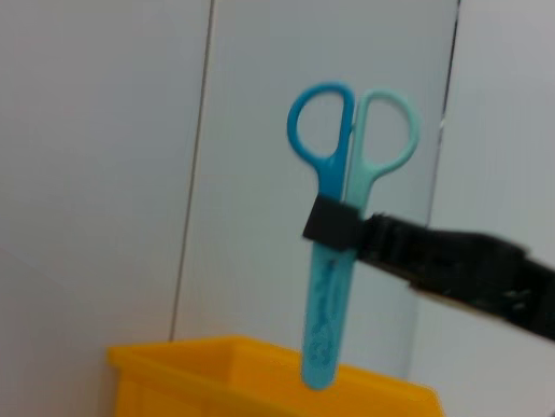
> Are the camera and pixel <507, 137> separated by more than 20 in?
Yes.
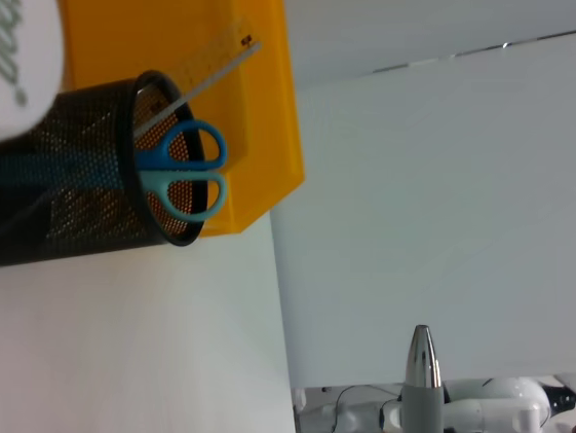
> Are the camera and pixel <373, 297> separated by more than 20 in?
Yes.
